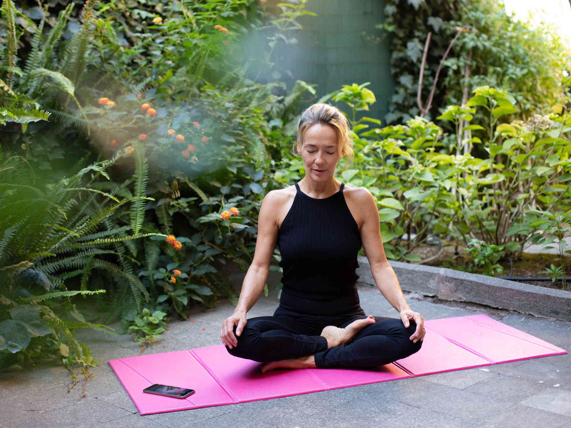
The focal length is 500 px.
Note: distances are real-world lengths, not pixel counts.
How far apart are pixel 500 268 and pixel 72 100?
2.95 meters

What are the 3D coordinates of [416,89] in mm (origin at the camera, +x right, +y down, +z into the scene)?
(1450, -1384, 5515)

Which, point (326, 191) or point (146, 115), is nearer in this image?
point (326, 191)

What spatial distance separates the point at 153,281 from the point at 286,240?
1.04 metres

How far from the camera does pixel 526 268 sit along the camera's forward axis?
344cm

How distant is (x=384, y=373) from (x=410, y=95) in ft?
13.6

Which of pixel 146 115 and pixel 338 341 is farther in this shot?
pixel 146 115

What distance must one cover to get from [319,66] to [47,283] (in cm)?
409

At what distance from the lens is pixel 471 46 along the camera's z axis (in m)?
5.33

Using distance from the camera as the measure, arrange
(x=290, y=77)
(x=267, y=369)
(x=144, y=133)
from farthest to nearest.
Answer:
(x=290, y=77)
(x=144, y=133)
(x=267, y=369)

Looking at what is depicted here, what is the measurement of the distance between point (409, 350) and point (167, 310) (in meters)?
1.51

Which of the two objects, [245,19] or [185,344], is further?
[245,19]

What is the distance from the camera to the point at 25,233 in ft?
7.20

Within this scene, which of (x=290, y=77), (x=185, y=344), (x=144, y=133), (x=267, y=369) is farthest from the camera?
(x=290, y=77)

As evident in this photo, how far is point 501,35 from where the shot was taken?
559 cm

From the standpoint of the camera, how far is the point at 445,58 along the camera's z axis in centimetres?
557

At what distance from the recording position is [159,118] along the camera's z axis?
10.3ft

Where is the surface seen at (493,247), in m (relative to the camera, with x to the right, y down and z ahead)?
(1.43, 0.23, 3.42)

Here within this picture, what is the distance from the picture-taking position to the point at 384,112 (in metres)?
5.71

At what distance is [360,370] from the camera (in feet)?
6.92

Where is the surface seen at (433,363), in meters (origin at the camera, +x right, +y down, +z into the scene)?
(0.65, 0.65, 2.17)

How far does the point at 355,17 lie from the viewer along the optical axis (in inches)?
220

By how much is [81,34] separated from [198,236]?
1402 millimetres
